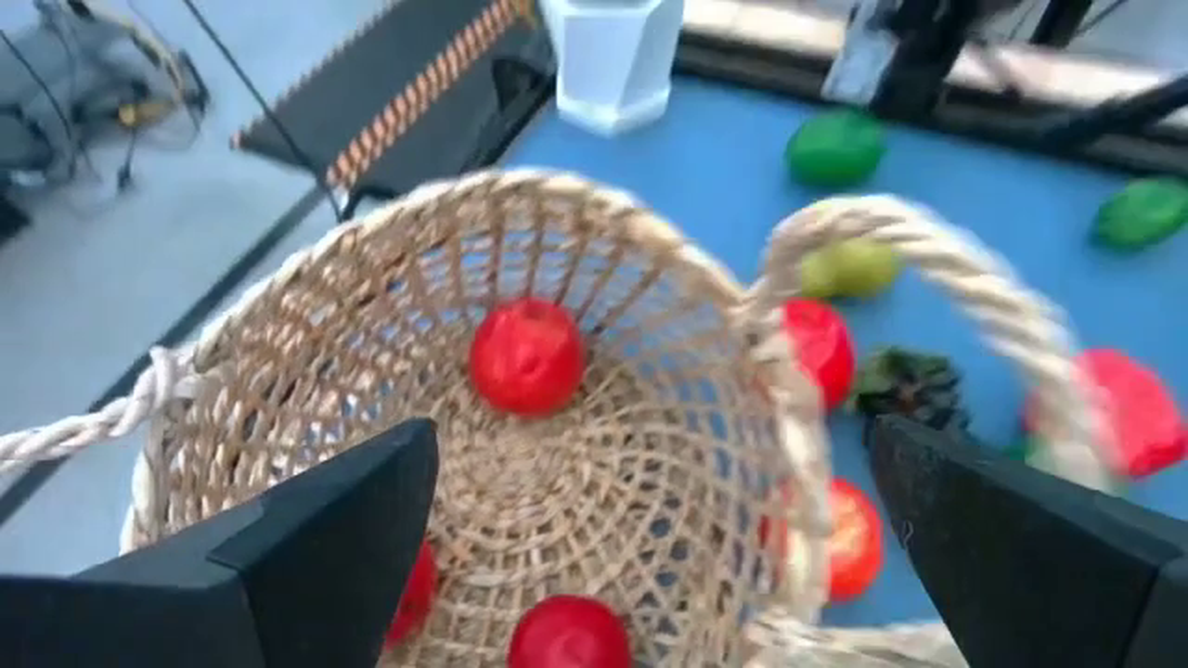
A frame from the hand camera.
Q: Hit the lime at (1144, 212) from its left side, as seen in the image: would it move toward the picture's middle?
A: No.
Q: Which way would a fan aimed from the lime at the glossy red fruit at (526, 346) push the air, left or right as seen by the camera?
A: Left.
